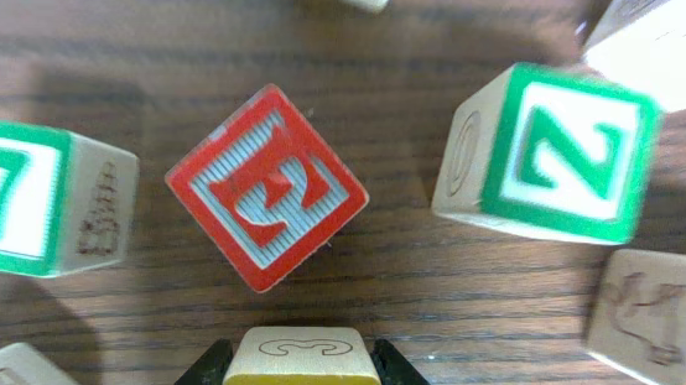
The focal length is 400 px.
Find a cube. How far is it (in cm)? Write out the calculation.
Position in the image: (27, 202)
Edges: (16, 273), (39, 126)
Size in the image = sqrt((39 - 16)^2 + (273 - 126)^2) = 149 px
Physical size ≈ 3.0 cm
Depth = focal length * physical size / size in the image = 400 * 3.0 / 149 = 8.1 cm
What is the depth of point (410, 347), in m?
0.108
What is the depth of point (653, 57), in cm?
9.3
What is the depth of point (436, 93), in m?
0.107
